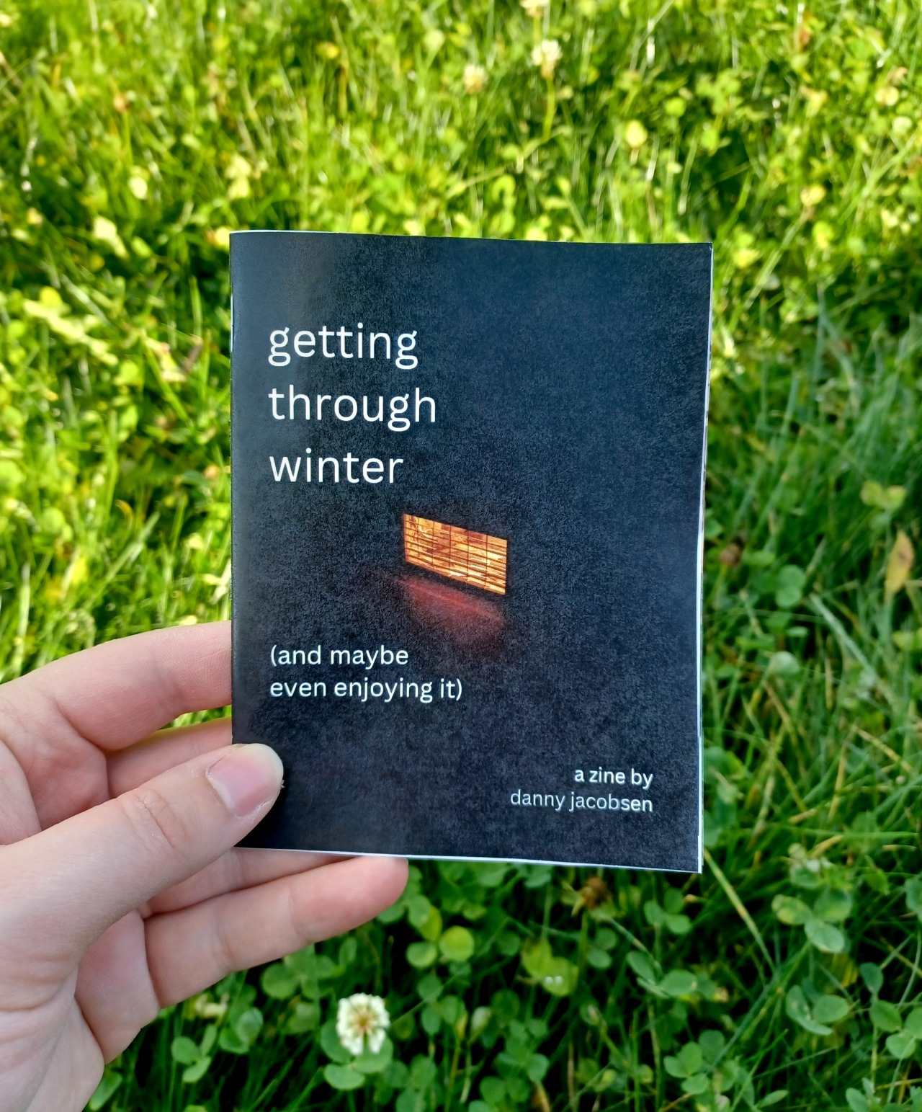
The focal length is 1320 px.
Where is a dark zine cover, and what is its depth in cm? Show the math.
Pixel: (471, 543)
Edge pixels: (440, 241), (507, 858)
Size in pixels = √((507 - 440)² + (858 - 241)²) = 621 px
Real size ≈ 13.9 cm
Depth = focal length × real size / size in pixels = 1320 × 13.9 / 621 = 29.5 cm
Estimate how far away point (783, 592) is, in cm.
37.5
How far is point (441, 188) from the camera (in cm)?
43.1
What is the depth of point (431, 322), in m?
0.290
